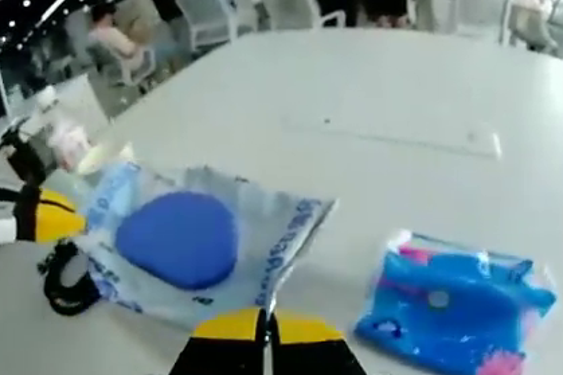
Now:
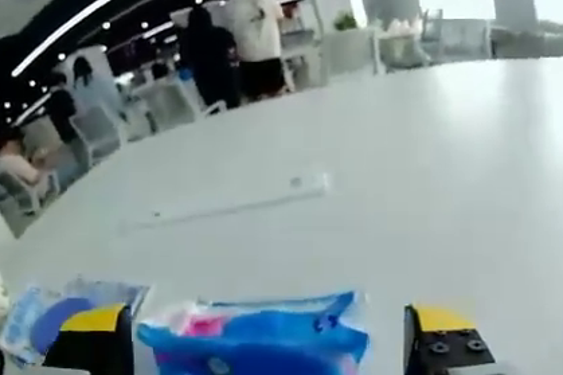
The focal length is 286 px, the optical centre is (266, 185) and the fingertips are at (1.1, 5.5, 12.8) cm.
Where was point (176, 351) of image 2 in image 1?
[409, 280]
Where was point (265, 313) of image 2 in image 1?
[467, 257]
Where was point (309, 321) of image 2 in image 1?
[503, 274]
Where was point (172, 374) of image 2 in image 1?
[389, 301]
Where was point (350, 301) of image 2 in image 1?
[529, 267]
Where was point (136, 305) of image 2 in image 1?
[316, 220]
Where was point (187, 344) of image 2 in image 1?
[423, 275]
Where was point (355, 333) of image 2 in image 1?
[548, 293]
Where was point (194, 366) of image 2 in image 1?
[414, 296]
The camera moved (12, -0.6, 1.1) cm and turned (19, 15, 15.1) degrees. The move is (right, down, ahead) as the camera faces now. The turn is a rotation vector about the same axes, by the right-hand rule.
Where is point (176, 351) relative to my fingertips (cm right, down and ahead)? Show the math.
Match in image 1: (409, 280)
Lens distortion: too large to triangulate
Depth ≈ 13.7 cm
Right of the camera ≈ -5.1 cm
Down from the camera ≈ 9.4 cm
From the fingertips = (right, down, depth) - fingertips = (-5.1, 9.4, 13.7) - (1.1, 5.5, 12.8) = (-6.2, 3.9, 0.9) cm
Would the fingertips close on that exact spot? no
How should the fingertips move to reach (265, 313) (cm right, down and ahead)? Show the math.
Match in image 1: (467, 257)
Lens distortion: too large to triangulate
Depth ≈ 17.5 cm
Right of the camera ≈ -0.1 cm
Down from the camera ≈ 8.5 cm
From the fingertips = (right, down, depth) - fingertips = (-0.1, 8.5, 17.5) - (1.1, 5.5, 12.8) = (-1.2, 3.0, 4.7) cm
Would the fingertips close on that exact spot? no
